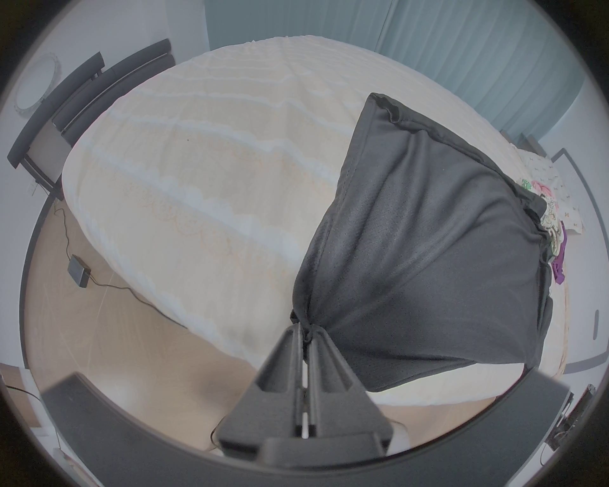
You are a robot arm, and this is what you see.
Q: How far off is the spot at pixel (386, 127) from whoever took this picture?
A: About 16.1 centimeters from the camera.
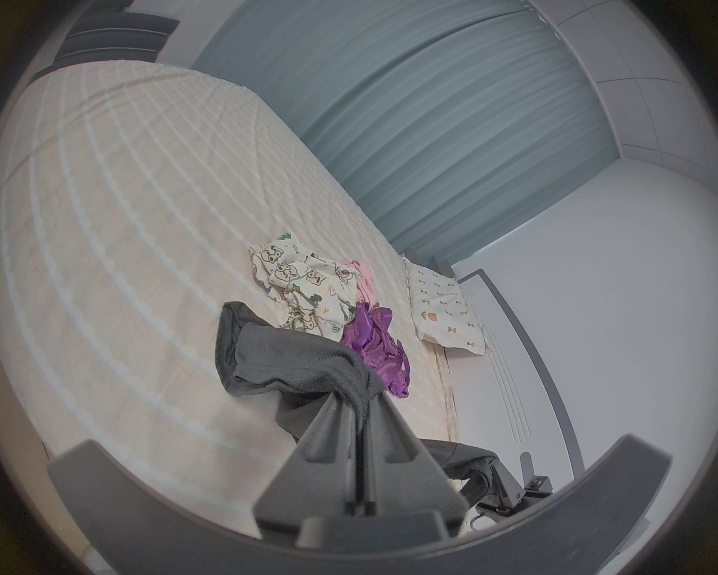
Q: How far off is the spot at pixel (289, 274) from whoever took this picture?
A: About 35.2 centimeters from the camera.
